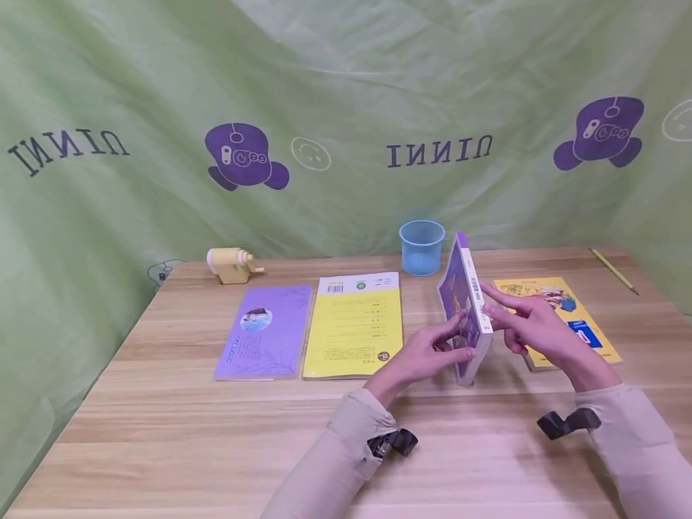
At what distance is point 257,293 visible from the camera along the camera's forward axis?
2.274 feet

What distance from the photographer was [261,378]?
0.56m

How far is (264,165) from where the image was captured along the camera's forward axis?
1.988ft

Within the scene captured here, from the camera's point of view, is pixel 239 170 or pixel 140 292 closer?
pixel 239 170

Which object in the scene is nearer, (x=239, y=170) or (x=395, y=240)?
(x=239, y=170)

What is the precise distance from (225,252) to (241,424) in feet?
1.14

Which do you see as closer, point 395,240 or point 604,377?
point 604,377

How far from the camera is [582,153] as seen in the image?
56.4 cm

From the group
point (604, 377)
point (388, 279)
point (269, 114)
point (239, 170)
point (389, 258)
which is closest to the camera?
point (604, 377)

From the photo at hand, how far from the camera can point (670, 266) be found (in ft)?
1.86

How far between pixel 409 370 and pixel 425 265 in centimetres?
32.6

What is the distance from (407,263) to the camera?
710 millimetres

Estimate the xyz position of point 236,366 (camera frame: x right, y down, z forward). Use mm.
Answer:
(-177, 194, 564)

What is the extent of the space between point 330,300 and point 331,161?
0.28 metres

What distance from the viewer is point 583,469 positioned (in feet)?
1.30

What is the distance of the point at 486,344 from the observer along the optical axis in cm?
41.3

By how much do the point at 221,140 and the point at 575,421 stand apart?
2.144 feet

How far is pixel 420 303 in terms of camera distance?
0.64 metres

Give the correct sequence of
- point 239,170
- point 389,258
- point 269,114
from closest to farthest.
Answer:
point 269,114 → point 239,170 → point 389,258

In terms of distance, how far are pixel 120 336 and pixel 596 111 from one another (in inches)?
37.14

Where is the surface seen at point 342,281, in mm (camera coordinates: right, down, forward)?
(-6, 50, 691)

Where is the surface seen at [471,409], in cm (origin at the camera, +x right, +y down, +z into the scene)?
(18.3, 24.3, 47.3)

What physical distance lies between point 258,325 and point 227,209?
10.43 inches
